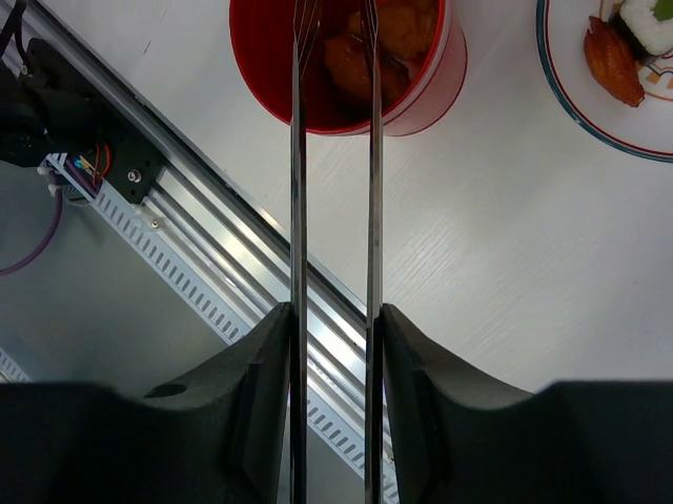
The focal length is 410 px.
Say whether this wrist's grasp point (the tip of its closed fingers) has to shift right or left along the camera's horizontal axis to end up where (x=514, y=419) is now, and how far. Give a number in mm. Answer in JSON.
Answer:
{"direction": "right", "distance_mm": 20}

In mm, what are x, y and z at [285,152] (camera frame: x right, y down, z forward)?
(-51, -95, 378)

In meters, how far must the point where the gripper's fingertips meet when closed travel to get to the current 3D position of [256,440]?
0.071

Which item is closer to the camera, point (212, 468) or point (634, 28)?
point (212, 468)

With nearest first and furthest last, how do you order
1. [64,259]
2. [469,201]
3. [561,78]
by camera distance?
[561,78], [469,201], [64,259]

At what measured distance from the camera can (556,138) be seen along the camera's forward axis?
0.981 ft

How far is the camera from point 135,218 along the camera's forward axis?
0.460 m

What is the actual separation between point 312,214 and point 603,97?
0.790ft

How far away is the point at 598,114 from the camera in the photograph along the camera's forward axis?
27.4 centimetres

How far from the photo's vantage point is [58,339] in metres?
0.569

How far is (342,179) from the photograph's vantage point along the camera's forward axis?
365mm

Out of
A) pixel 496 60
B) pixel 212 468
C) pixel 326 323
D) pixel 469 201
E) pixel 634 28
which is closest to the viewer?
pixel 212 468

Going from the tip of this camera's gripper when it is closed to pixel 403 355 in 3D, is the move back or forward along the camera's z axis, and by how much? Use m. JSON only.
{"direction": "back", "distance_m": 0.053}

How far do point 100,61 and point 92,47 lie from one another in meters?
0.015

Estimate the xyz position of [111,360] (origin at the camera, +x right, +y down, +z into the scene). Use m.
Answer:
(-0.303, 0.138, 0.540)

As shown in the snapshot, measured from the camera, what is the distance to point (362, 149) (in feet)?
1.154

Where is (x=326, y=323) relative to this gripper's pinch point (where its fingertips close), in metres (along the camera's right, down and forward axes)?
(-0.012, 0.048, 0.261)

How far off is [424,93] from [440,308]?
0.671 feet

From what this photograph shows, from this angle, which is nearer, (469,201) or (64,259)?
(469,201)

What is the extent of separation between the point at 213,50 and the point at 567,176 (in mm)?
321

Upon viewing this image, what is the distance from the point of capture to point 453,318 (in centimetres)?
36.4

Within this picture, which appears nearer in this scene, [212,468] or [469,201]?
[212,468]

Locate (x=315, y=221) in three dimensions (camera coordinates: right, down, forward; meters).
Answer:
(-0.023, -0.033, 0.385)

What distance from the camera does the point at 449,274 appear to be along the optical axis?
354mm

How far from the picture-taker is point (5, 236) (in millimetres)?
551

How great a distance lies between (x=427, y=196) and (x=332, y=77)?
12.6cm

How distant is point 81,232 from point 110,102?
0.556 feet
